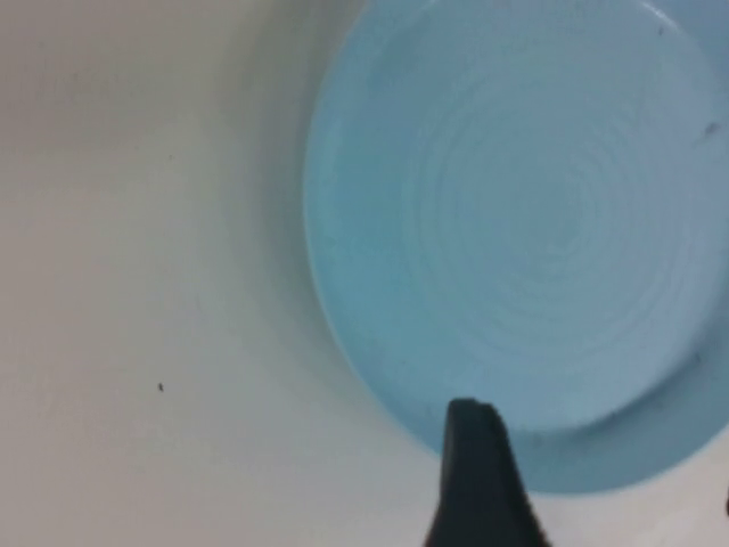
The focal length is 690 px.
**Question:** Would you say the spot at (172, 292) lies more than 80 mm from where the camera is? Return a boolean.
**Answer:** True

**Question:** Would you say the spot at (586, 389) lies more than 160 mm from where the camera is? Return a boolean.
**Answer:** True

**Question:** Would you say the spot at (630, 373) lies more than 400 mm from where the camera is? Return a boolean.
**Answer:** False

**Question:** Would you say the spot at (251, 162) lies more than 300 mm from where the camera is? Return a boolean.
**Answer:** False

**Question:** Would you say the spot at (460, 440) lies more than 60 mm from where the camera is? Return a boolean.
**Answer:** True

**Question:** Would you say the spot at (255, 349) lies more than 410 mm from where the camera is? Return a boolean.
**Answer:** False

